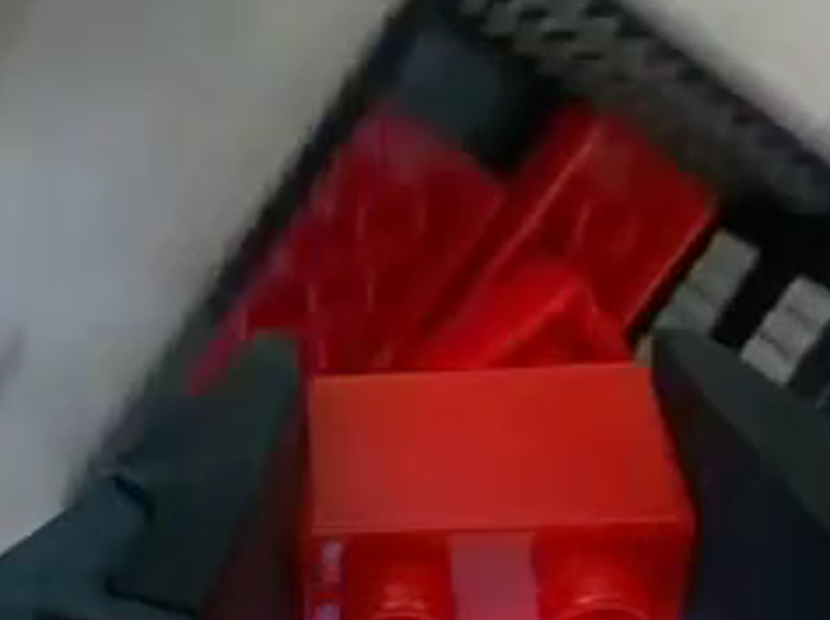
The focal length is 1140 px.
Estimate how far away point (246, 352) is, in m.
0.101
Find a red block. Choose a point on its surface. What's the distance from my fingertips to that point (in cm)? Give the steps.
Where the fingertips would meet: at (480, 395), depth ≈ 11.0 cm
Red block: at (495, 537), depth ≈ 8.7 cm
Forward = object depth - fingertip depth = 8.7 - 11.0 = -2.3 cm
Right of the fingertips ≈ -0.1 cm
Down from the fingertips ≈ 0.7 cm
Total distance = √(forward² + right² + down²) = √((-2.3)² + (-0.1)² + 0.7²) = 2.4 cm
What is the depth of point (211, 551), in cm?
6.6
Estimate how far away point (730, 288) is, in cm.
21.0
